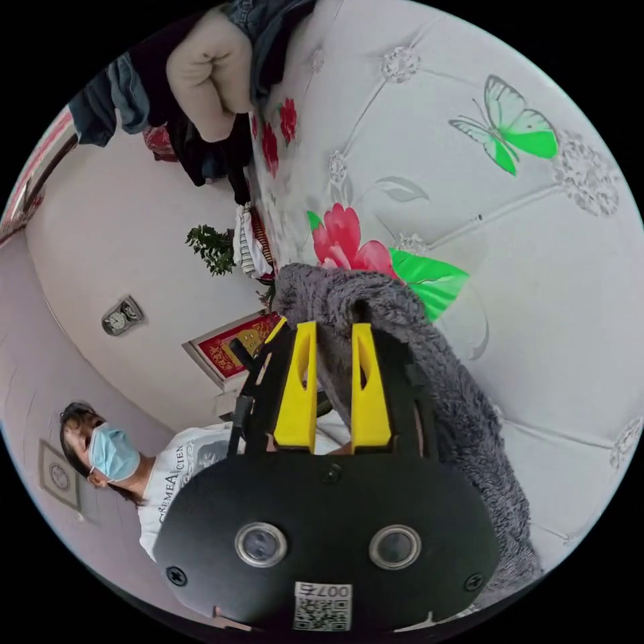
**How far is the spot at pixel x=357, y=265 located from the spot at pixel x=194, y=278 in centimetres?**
178.6

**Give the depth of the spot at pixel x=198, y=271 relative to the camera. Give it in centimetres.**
142.9

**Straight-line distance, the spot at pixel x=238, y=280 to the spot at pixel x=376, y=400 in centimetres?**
182.7

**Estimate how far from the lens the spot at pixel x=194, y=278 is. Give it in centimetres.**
145.0

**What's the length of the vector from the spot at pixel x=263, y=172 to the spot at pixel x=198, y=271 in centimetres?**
140.5

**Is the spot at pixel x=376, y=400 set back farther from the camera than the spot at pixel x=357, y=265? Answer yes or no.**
No

